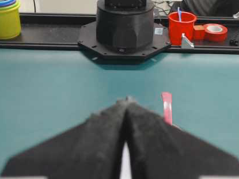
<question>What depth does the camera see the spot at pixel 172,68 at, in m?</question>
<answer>Close to 0.719 metres.</answer>
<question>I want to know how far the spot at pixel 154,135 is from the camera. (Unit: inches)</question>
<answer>Its depth is about 3.3 inches.</answer>
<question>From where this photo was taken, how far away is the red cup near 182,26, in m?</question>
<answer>Looks like 0.821 metres.</answer>
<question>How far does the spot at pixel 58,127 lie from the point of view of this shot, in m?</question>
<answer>0.563 metres from the camera.</answer>
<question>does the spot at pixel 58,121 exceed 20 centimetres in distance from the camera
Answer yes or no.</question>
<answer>yes</answer>
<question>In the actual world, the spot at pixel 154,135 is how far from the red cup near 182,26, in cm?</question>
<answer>Around 76.4 centimetres, point to point.</answer>
